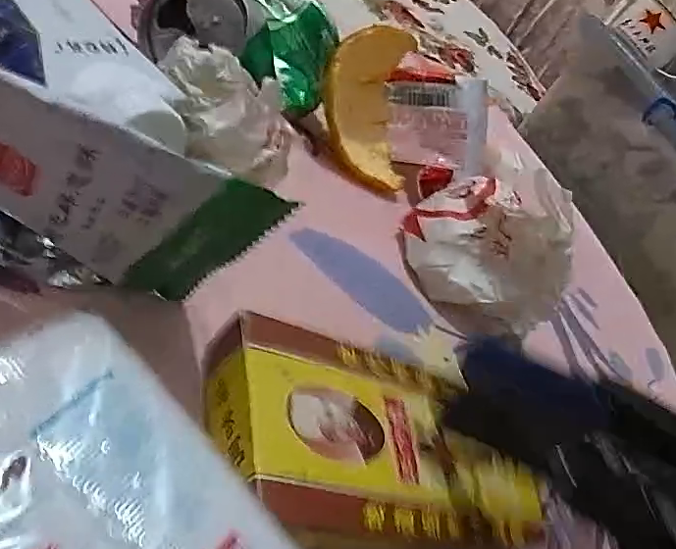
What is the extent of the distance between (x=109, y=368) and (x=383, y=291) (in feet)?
0.527

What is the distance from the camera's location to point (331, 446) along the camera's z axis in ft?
0.486

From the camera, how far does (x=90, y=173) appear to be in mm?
125

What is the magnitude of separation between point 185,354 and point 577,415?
114 millimetres

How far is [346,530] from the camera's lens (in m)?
0.136

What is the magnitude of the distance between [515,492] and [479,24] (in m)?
1.402

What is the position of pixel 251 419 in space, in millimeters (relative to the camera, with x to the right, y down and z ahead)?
(-20, 34, 138)

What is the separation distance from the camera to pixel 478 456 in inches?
7.29

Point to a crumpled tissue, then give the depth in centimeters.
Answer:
(229, 102), 19.6 centimeters

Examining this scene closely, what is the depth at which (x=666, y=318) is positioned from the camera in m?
0.743

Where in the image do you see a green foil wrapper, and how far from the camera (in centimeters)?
(199, 239), 14.5 centimeters

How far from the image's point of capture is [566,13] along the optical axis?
4.492ft

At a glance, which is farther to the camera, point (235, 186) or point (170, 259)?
point (170, 259)

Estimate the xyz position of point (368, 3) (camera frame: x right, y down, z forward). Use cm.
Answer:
(8.3, -47.6, 98.9)

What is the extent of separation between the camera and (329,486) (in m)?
0.140

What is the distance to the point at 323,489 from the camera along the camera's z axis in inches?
5.44

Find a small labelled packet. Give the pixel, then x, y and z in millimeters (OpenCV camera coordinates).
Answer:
(440, 112), at (63, -95, 339)

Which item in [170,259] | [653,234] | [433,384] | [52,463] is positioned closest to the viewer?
[52,463]

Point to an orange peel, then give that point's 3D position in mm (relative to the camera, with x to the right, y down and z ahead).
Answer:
(356, 112), at (14, -86, 315)

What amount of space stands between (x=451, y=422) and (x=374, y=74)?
0.215m

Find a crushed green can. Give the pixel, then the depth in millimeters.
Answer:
(248,24), 247 millimeters

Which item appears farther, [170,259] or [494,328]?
[494,328]
